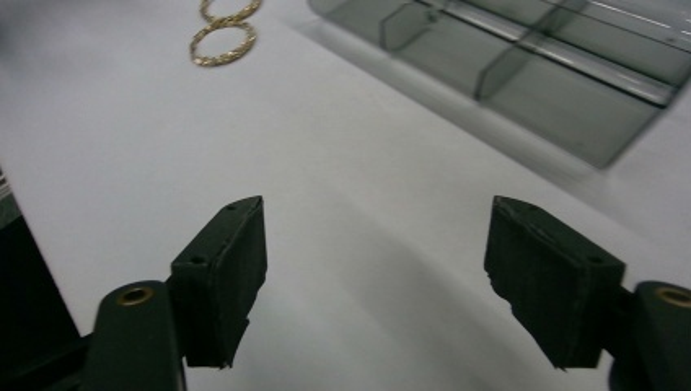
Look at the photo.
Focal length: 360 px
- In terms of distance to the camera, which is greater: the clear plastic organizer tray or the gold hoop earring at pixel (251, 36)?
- the gold hoop earring
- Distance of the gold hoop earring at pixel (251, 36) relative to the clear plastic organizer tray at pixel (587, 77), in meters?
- about 0.19 metres
